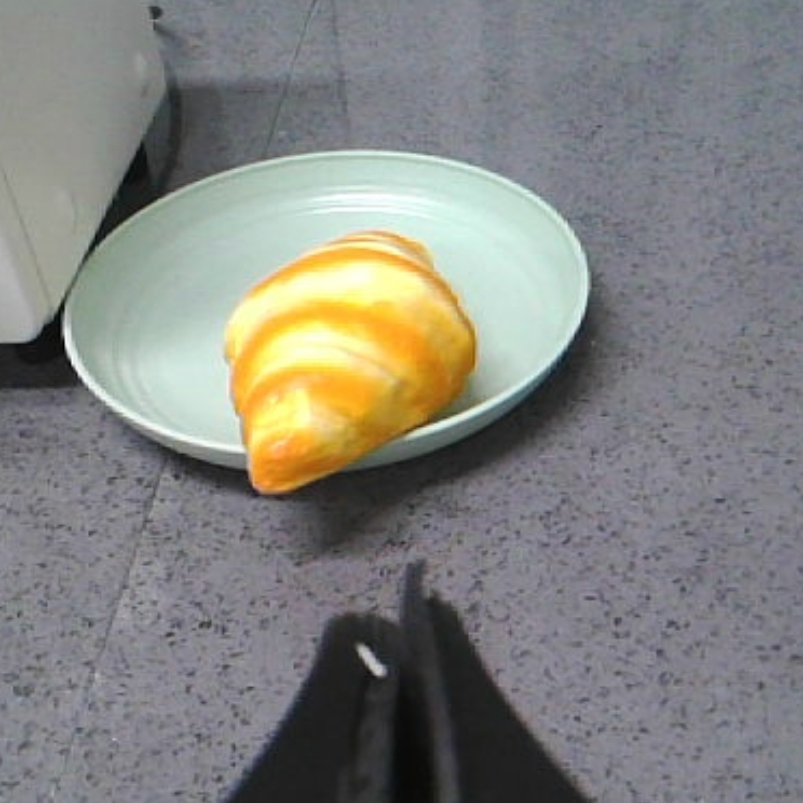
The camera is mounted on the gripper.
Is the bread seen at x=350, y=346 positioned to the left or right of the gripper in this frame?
left
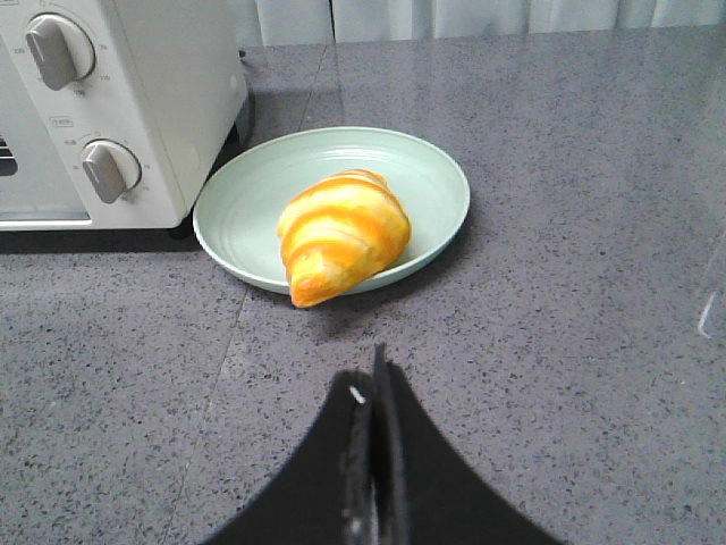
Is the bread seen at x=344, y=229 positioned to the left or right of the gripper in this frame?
left
